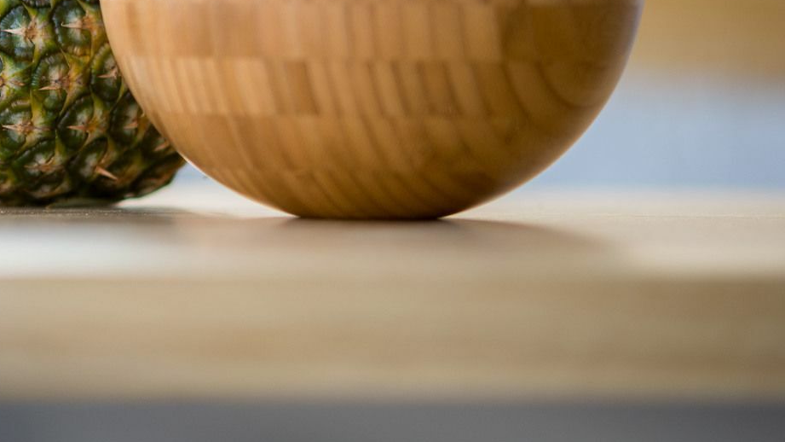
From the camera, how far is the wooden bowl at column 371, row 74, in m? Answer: It's 0.815m away.
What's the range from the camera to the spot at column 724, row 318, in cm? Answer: The depth is 65.5cm.
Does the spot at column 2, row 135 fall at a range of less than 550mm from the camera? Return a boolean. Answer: False
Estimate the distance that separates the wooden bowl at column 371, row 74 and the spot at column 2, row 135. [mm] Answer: It's about 199mm.
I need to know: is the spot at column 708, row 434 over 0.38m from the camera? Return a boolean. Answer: True
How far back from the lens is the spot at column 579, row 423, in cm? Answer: About 70.4cm.
